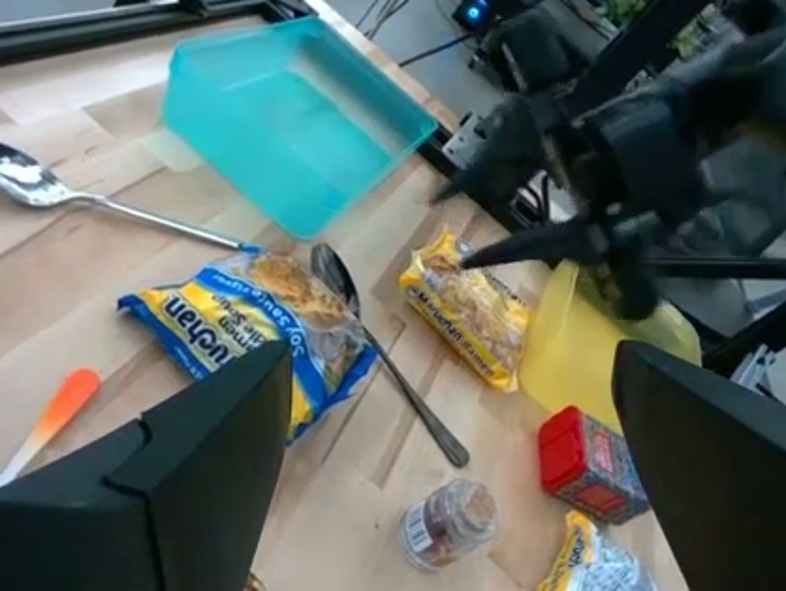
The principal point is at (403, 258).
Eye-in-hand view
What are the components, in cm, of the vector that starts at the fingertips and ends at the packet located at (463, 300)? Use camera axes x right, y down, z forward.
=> (4.2, 1.7, 42.4)
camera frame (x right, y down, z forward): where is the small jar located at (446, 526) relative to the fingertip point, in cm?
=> (1.5, 14.0, 25.1)
